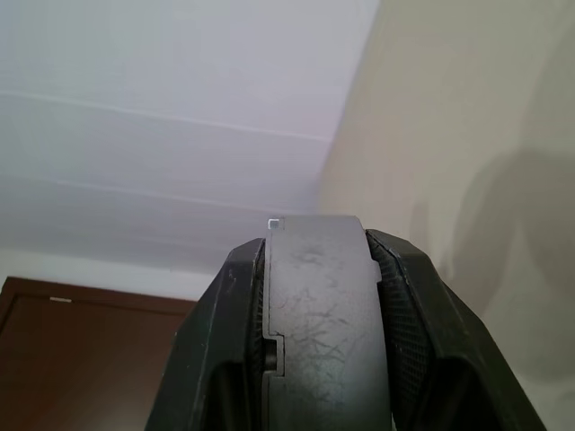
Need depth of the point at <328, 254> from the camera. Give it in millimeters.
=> Roughly 81 millimeters.
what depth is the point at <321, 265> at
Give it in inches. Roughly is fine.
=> Depth: 3 inches.
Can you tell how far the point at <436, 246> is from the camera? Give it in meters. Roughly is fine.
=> Close to 0.21 meters.
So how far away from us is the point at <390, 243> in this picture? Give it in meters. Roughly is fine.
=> Roughly 0.08 meters from the viewpoint.
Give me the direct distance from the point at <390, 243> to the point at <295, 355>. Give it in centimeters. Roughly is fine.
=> approx 3 centimeters
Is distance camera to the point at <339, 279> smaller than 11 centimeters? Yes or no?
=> Yes.
